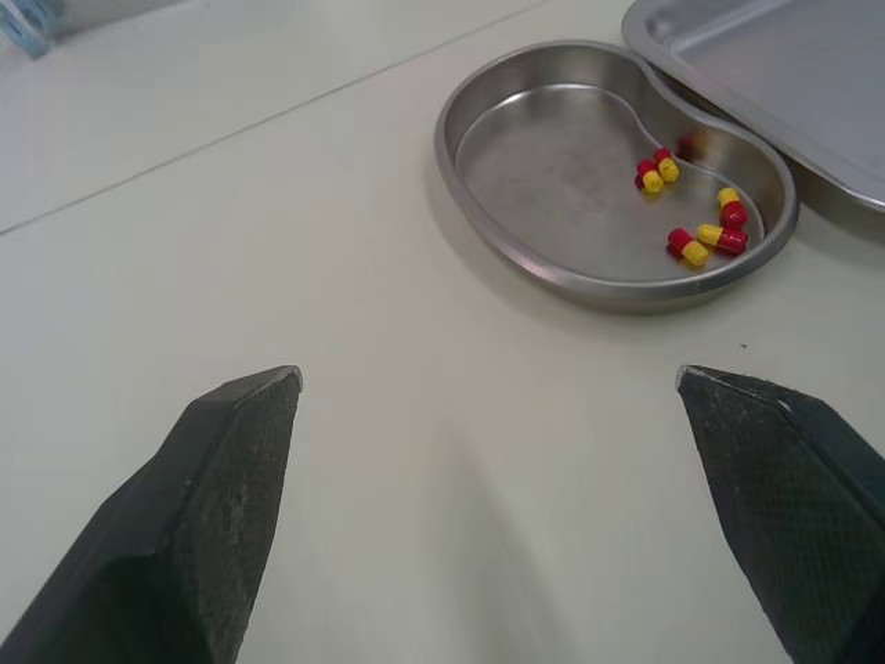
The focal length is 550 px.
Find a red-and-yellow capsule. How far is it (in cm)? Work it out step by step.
Position in the image: (723, 238)
Edge pixels: (698, 229), (745, 245)
Size in pixels = sqrt((745 - 698)^2 + (245 - 229)^2) = 50 px
Actual size: about 1.8 cm
Depth = focal length * actual size / size in pixels = 550 * 1.8 / 50 = 19.8 cm
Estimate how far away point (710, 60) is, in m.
0.291
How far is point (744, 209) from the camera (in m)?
0.219
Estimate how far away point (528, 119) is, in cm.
28.4
